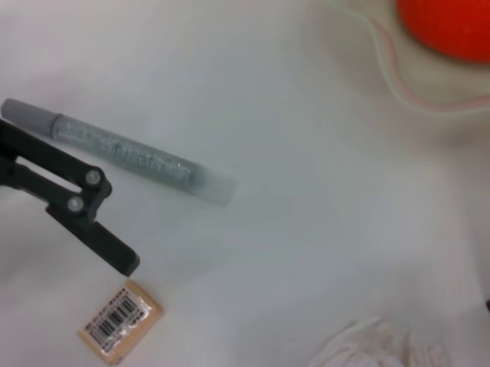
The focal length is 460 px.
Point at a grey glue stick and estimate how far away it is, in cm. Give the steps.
Pixel: (126, 153)
Endpoints: (111, 163), (122, 136)
Size in pixels = sqrt((122 - 111)^2 + (163 - 136)^2) = 29 px
True size: about 1.5 cm
Depth = focal length * true size / size in pixels = 460 * 1.5 / 29 = 23.8 cm
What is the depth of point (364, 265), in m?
0.221
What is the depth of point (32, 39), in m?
0.274
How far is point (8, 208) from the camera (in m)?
0.240
